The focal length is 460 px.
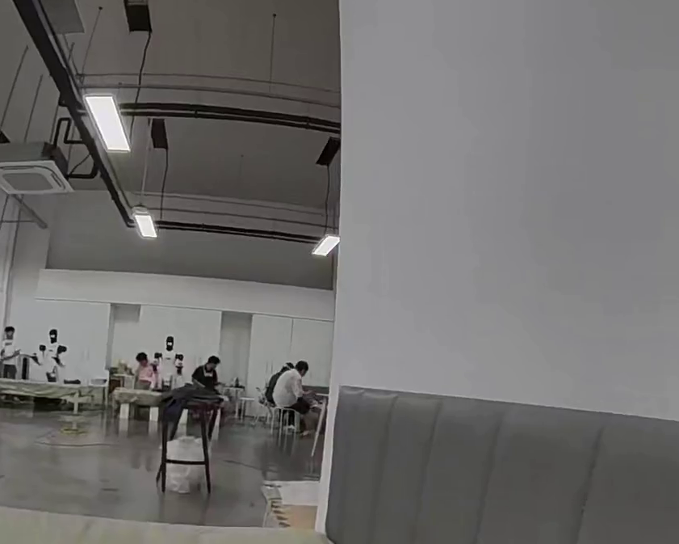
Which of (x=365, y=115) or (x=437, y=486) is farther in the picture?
(x=365, y=115)

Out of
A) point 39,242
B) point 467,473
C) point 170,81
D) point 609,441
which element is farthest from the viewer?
point 39,242

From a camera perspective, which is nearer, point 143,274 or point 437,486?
point 437,486

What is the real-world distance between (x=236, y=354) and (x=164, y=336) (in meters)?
1.281

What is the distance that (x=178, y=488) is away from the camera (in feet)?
9.021

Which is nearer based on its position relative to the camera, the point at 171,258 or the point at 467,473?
the point at 467,473

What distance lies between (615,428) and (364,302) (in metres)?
1.017

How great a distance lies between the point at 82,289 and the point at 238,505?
577.5cm

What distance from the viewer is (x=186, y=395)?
2.937 meters

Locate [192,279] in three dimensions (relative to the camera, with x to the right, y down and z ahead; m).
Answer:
(-2.515, 0.076, 7.719)

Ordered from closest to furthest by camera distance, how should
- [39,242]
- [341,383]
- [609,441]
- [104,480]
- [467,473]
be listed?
[609,441] < [467,473] < [341,383] < [104,480] < [39,242]

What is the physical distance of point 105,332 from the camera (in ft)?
22.765

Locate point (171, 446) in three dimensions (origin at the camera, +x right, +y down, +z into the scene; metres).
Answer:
(-1.159, 1.200, 2.879)

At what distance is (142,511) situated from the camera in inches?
93.13

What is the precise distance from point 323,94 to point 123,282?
14.644 feet

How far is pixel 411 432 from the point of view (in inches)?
29.06

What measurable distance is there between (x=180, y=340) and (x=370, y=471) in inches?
277.29

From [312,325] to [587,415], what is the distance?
7771 mm

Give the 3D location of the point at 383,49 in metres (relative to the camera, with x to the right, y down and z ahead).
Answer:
(0.175, -0.730, 1.441)

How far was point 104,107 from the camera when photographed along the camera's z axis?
407.2 cm

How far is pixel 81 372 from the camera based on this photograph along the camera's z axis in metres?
6.609

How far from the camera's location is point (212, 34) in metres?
5.515

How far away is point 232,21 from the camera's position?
5.358 meters
